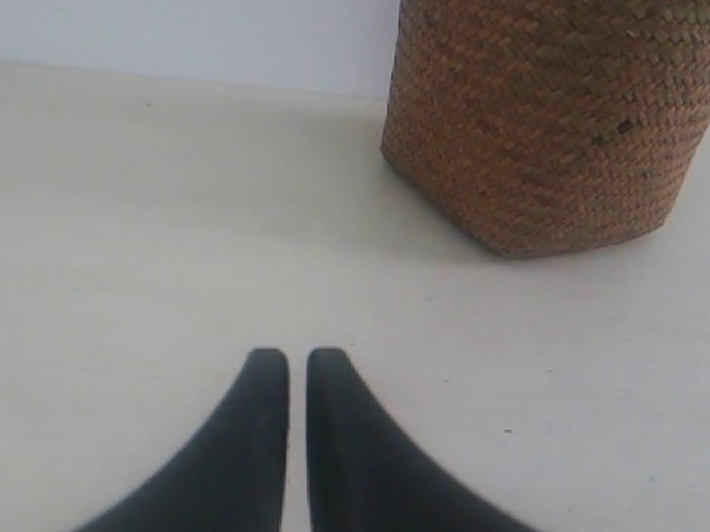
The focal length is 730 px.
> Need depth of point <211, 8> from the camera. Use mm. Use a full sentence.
From the lens, point <211, 8> is about 610 millimetres away.
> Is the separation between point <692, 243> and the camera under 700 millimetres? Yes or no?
yes
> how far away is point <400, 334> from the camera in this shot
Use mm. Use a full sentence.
The distance from the camera to point <400, 334> is 418 millimetres.
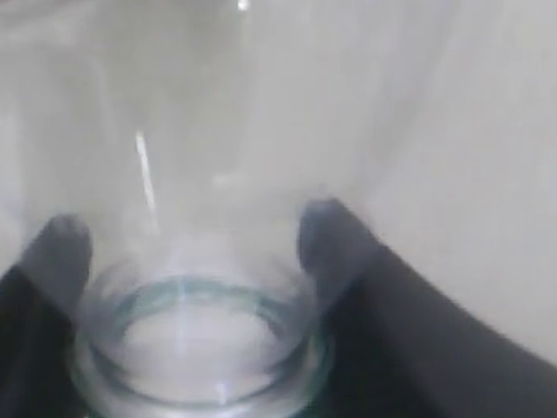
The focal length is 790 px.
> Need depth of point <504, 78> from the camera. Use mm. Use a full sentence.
From the lens, point <504, 78> is about 326 millimetres away.
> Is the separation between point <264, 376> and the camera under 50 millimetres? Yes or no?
no
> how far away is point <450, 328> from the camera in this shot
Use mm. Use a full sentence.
The distance from the camera to point <450, 328> is 94 millimetres.
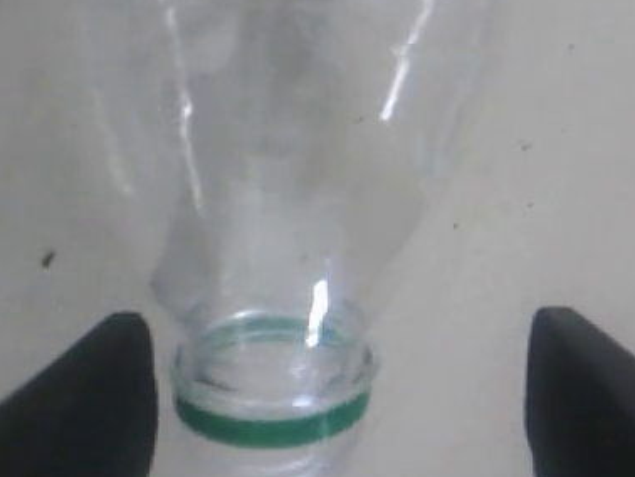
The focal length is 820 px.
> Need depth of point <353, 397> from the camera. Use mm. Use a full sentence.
From the lens, point <353, 397> is about 167 millimetres away.
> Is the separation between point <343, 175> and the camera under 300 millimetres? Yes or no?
yes
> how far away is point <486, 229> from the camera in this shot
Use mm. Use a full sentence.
The distance from the camera to point <486, 229> is 162 millimetres.
